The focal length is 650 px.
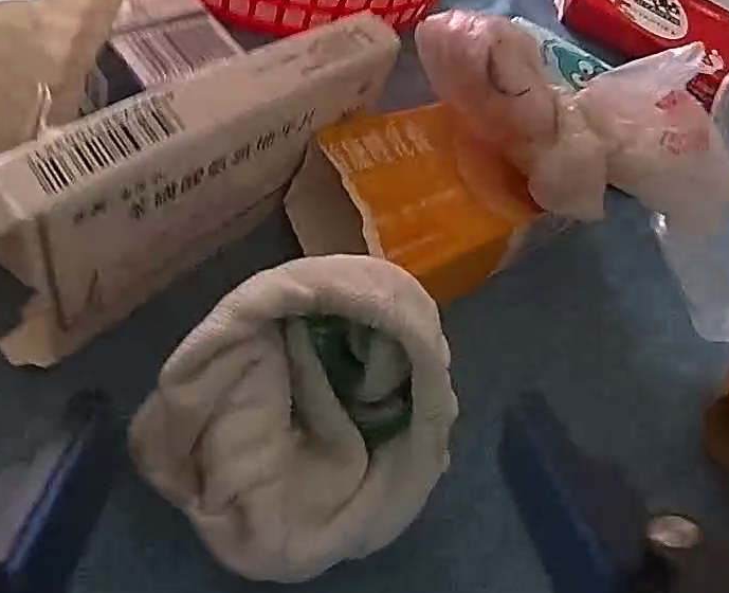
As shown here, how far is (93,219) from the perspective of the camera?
0.116 meters

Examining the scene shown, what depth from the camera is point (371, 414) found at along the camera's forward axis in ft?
0.410

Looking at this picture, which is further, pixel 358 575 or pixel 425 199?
pixel 425 199

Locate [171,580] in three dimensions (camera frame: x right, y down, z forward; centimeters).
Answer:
(-3.9, 6.0, 12.3)

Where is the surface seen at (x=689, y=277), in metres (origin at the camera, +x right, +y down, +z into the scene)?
(0.123, -0.004, 0.224)

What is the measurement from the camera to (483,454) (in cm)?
16.4

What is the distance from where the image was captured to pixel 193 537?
0.130 m

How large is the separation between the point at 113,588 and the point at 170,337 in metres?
0.062

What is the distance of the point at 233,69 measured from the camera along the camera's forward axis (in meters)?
0.133

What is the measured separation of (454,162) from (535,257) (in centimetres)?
4.9

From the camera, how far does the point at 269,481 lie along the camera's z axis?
11.3cm

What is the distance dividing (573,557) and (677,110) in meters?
0.134

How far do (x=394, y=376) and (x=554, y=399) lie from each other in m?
0.076

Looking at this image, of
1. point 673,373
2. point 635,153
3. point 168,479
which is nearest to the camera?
point 168,479

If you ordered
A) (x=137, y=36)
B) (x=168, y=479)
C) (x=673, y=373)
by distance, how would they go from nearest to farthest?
1. (x=168, y=479)
2. (x=137, y=36)
3. (x=673, y=373)

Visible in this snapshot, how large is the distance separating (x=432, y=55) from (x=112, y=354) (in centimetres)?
11.7

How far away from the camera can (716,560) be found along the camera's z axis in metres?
0.072

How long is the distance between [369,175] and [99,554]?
110mm

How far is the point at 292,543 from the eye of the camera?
0.114 m

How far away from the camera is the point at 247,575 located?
116 millimetres

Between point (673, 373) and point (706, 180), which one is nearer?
point (706, 180)

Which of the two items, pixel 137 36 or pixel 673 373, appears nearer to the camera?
pixel 137 36

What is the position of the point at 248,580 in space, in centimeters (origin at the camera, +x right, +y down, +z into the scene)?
(-2.4, 6.1, 12.9)
